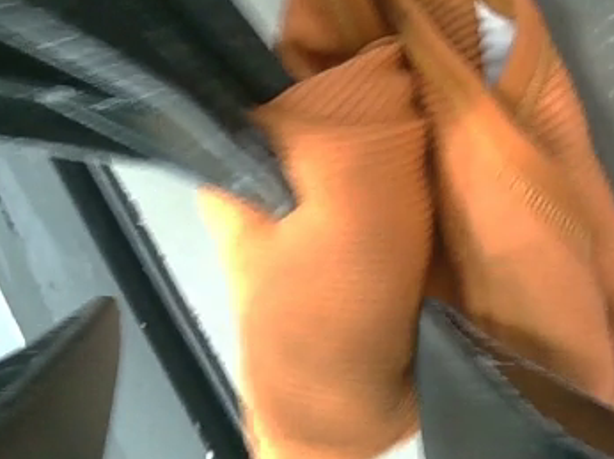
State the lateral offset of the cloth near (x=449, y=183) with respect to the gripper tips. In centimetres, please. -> Should be 3.5 cm right.
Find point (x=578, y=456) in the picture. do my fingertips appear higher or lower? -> The fingertips are higher in the picture.
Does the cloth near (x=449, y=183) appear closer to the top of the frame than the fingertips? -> Yes.
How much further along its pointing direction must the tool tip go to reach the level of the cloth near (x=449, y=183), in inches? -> 0.4 in more.
